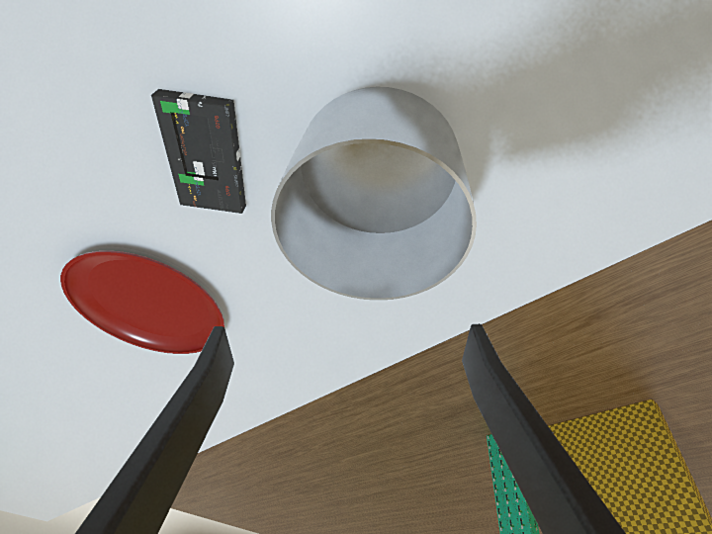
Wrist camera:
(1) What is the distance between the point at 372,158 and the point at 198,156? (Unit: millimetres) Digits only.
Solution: 119
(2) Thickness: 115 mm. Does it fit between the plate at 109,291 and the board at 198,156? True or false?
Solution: false
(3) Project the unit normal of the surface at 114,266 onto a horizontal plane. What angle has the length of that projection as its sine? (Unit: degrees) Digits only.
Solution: 0
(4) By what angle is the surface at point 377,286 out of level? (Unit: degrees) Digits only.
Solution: 89
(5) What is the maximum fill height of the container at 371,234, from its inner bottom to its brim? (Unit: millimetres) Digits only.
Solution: 64
